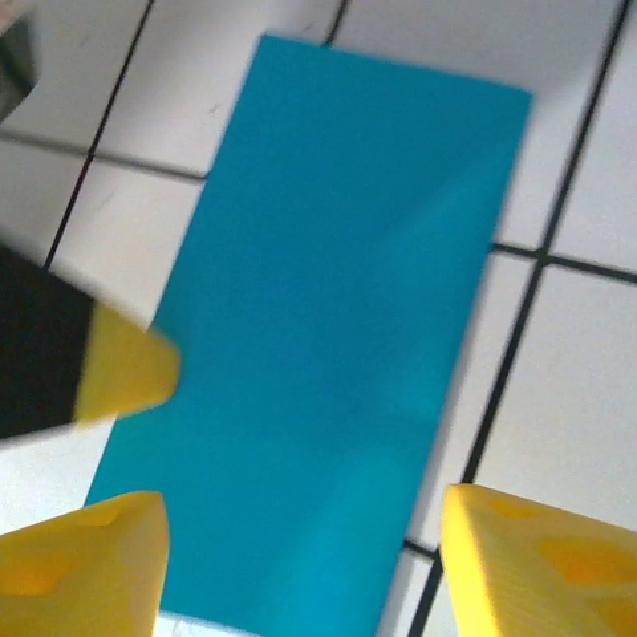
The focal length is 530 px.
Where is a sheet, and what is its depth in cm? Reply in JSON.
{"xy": [357, 332], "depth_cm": 17.7}
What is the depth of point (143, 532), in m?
0.083
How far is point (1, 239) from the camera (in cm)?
12.9
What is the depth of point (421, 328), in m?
0.174
